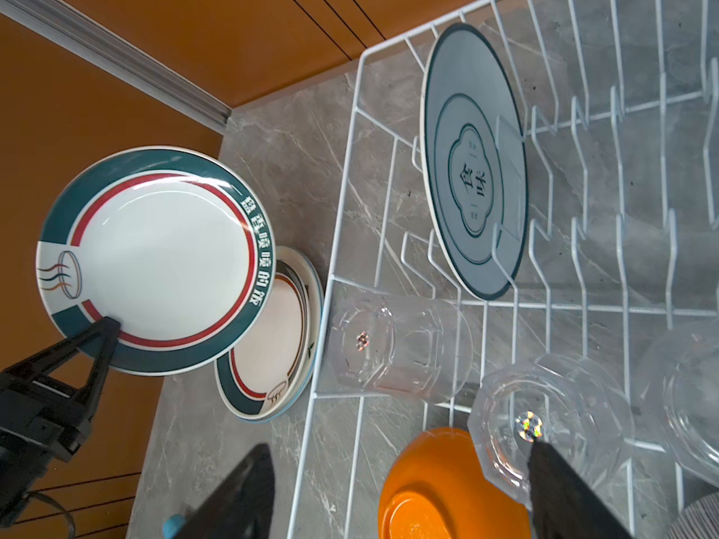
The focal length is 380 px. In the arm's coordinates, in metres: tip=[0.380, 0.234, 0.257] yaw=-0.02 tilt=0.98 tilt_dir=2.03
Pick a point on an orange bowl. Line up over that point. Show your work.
Orange bowl: at (453, 525)
Spot straight below the gripper: (539, 427)
Offset right in the picture ≈ -0.071 m
Offset up in the picture ≈ -0.057 m
Picture right, in the arm's axes = (cos(yaw), sin(yaw)) = (cos(-0.02), sin(-0.02)) = (1.000, -0.020)
Picture up, in the arm's axes = (-sin(yaw), cos(yaw)) = (0.020, 1.000)
Move = offset right * picture right + offset up * picture up = -0.071 * (1.000, -0.020) + (-0.057) * (0.020, 1.000) = (-0.072, -0.056) m
Target = tip + move = (0.380, 0.234) + (-0.072, -0.056) = (0.308, 0.178) m
Distance to move = sqrt((-0.072)^2 + (-0.056)^2) = 0.091 m
Lined up already (within 0.02 m)? 0.091 >= 0.02, so no
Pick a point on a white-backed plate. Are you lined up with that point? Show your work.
White-backed plate: at (265, 370)
Spot straight below the gripper: (539, 427)
Offset right in the picture ≈ -0.358 m
Offset up in the picture ≈ 0.045 m
Picture right, in the arm's axes = (cos(yaw), sin(yaw)) = (cos(-0.02), sin(-0.02)) = (1.000, -0.020)
Picture up, in the arm's axes = (-sin(yaw), cos(yaw)) = (0.020, 1.000)
Move = offset right * picture right + offset up * picture up = -0.358 * (1.000, -0.020) + 0.045 * (0.020, 1.000) = (-0.357, 0.052) m
Target = tip + move = (0.380, 0.234) + (-0.357, 0.052) = (0.023, 0.286) m
Distance to move = sqrt((-0.357)^2 + 0.052^2) = 0.361 m
Lined up (within 0.02 m)? 0.361 >= 0.02, so no
